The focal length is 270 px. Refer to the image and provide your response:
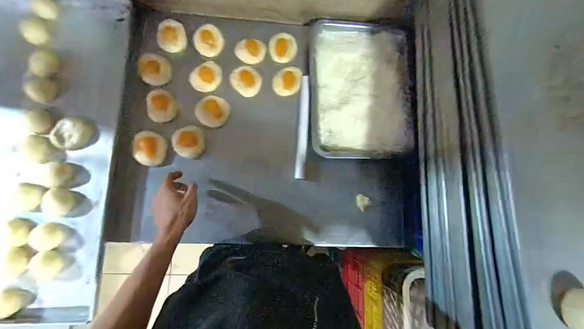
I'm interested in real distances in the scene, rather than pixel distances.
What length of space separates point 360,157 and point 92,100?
65.4cm

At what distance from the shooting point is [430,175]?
1.706 feet

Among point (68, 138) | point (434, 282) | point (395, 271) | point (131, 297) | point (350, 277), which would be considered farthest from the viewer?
point (350, 277)

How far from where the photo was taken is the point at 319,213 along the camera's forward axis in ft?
2.06

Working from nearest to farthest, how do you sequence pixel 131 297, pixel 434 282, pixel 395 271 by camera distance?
pixel 131 297, pixel 434 282, pixel 395 271

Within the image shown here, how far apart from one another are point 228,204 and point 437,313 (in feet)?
1.52

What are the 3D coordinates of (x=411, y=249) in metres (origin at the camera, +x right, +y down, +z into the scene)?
(0.303, 0.216, 0.672)

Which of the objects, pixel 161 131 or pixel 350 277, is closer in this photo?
pixel 161 131

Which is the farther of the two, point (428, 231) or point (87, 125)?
point (87, 125)

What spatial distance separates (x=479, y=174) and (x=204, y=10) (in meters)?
0.70

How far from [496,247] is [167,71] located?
0.75 metres

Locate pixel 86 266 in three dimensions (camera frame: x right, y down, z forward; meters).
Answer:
(-0.437, 0.217, 0.565)

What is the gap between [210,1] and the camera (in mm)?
654

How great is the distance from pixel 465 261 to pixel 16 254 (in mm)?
836

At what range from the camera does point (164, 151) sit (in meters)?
0.61

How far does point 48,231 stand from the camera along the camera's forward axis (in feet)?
1.80

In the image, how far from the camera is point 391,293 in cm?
71.9

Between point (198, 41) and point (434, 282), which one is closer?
point (434, 282)

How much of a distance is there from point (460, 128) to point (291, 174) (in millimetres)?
343

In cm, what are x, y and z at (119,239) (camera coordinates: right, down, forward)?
(-37.4, 16.2, 57.4)

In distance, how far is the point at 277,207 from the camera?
616 millimetres

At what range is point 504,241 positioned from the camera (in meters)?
0.35

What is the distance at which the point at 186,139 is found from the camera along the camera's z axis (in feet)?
1.99
